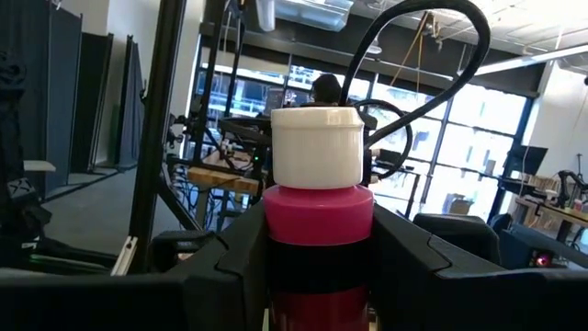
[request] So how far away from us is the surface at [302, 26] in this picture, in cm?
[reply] 444.7 centimeters
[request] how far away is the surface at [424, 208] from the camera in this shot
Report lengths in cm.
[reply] 489.4 centimeters
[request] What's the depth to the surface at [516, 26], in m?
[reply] 3.831 meters
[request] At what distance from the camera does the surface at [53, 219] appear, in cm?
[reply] 243.0 centimeters
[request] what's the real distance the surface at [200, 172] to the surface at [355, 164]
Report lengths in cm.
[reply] 166.0 centimeters
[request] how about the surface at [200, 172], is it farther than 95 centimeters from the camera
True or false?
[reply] True
